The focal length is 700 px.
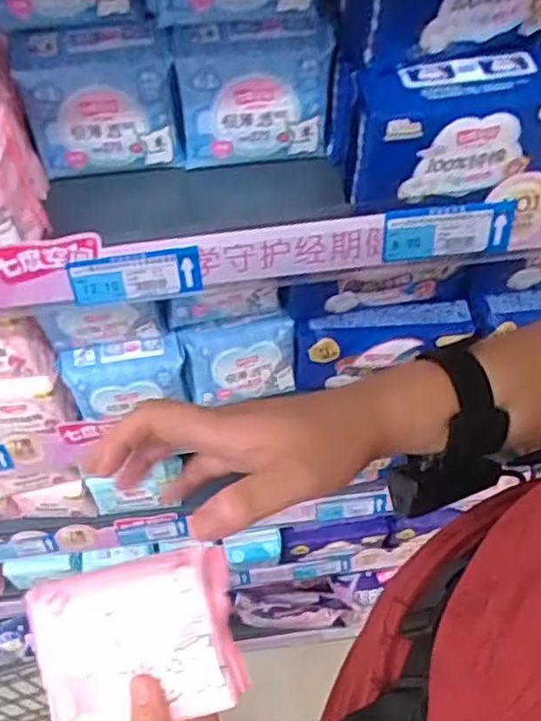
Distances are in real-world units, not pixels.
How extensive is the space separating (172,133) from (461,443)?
0.319 meters

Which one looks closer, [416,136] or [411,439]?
[411,439]

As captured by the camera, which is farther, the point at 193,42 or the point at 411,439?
the point at 193,42

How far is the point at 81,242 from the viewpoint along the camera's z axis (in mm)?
523

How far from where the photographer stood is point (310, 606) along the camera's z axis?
1.213 metres

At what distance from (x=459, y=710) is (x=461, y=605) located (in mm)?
55

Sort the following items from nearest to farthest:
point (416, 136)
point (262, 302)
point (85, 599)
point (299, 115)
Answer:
point (85, 599) < point (416, 136) < point (299, 115) < point (262, 302)

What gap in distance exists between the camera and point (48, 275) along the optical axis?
1.760 ft

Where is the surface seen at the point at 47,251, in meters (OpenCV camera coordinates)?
(-0.164, -0.078, 0.522)

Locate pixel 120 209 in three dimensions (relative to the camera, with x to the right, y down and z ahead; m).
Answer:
(-0.129, -0.126, 0.616)

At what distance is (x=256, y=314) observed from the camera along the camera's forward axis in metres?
0.697

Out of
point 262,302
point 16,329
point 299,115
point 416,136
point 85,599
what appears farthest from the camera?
point 262,302

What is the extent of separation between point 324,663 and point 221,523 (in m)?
1.237

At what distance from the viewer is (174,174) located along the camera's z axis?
0.588 m

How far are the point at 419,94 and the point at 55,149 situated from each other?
0.877 feet

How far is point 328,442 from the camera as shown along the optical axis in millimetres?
372

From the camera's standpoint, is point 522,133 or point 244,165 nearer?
point 522,133

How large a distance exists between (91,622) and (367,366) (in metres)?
0.423

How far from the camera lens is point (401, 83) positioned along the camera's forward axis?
499 millimetres

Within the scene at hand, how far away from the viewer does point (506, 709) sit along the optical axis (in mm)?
270

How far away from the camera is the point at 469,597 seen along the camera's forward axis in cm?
33.7

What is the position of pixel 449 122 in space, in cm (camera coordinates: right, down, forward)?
(11.5, -15.2, 49.2)

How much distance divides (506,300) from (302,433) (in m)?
0.401
